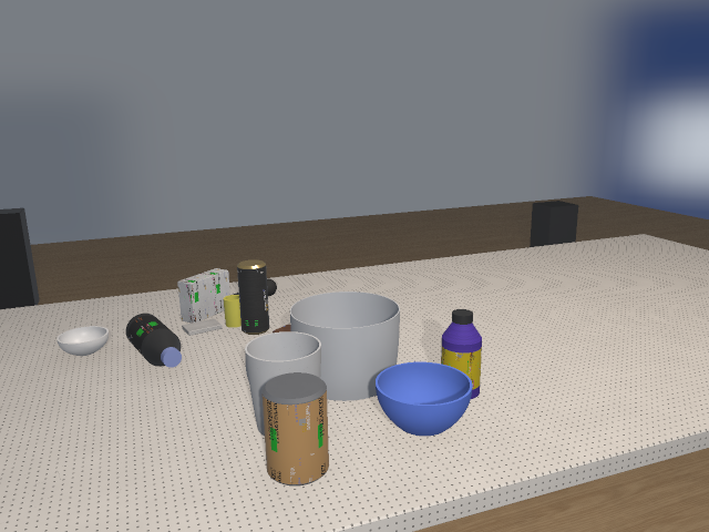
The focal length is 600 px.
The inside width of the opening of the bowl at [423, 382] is 0.12 m.
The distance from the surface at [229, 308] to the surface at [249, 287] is 0.08 m.
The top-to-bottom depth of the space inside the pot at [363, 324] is 0.11 m.
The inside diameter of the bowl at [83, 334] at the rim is 0.08 m.
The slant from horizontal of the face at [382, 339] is 89 deg.
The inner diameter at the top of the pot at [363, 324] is 0.16 m.
